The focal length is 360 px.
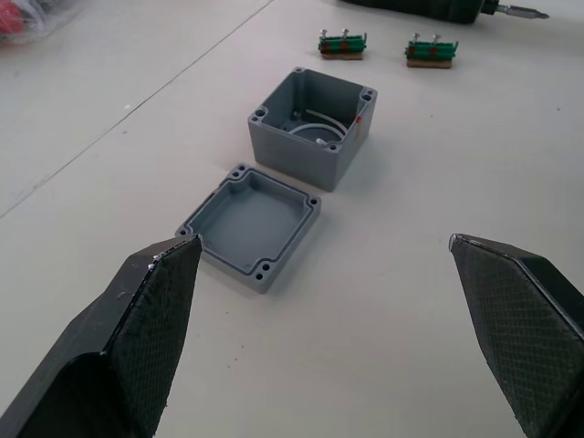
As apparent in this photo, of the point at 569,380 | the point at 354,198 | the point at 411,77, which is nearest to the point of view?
the point at 569,380

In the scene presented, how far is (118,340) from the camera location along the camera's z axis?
0.058 metres

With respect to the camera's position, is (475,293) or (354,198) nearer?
(475,293)

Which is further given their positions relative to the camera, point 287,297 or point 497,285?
point 287,297

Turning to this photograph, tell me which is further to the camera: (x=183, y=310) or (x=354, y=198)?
(x=354, y=198)

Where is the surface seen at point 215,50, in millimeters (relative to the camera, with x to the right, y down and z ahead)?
(-84, -182, 393)

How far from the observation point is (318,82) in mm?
293

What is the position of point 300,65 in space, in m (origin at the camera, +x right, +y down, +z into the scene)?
(0.009, -0.154, 0.367)

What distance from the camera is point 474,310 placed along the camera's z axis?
0.090 metres

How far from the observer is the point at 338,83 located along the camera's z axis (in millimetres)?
286

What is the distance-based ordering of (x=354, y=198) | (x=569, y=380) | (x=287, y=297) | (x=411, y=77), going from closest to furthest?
(x=569, y=380) → (x=287, y=297) → (x=354, y=198) → (x=411, y=77)

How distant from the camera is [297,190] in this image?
0.847 ft

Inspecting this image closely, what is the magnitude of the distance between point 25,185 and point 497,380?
1.145 feet

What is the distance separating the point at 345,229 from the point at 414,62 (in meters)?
0.210

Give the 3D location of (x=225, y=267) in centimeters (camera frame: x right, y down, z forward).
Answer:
(-4.2, 3.2, 22.6)

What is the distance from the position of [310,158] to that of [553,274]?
0.198 meters

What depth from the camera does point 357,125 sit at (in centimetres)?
26.0

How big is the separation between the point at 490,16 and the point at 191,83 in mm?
347

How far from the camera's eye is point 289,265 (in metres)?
0.238

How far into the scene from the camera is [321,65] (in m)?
0.365

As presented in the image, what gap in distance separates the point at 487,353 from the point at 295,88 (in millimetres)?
260

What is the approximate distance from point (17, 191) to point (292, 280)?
0.792 ft

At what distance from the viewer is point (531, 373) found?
68 mm
